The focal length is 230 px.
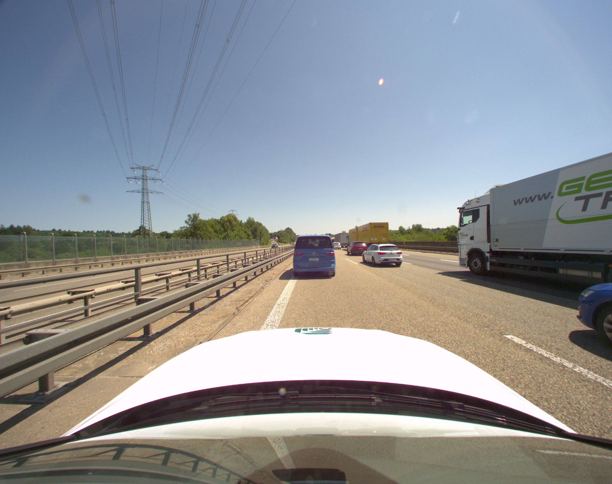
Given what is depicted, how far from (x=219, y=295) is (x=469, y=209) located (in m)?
11.3

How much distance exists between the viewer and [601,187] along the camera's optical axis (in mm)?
5834

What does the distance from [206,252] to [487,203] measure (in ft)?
163

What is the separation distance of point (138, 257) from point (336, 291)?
3456 centimetres

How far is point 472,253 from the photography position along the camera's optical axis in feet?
35.4

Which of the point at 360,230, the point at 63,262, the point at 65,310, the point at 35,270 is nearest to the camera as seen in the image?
the point at 65,310

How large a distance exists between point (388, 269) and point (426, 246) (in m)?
21.4

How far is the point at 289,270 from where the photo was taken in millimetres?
12718

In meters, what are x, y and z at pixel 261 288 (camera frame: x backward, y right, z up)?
(-7.58, -1.62, -1.55)

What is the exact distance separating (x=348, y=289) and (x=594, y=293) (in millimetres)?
4968

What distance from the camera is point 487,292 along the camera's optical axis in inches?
262

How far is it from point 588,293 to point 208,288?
657 centimetres

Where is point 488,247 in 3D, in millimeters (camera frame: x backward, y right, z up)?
(-9562, 7446, -294)

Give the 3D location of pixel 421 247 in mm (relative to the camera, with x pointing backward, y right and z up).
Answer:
(-32750, 15854, -939)

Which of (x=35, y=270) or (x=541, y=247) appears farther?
(x=35, y=270)

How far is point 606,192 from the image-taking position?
18.8ft

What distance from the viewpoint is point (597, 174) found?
592cm

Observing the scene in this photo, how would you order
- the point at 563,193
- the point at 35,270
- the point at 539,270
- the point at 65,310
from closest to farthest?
the point at 65,310 → the point at 563,193 → the point at 539,270 → the point at 35,270

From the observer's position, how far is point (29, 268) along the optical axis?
19340 millimetres

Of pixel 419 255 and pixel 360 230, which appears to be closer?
pixel 419 255

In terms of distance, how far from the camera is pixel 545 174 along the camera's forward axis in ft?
23.5

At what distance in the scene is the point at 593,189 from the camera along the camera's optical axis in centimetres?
600
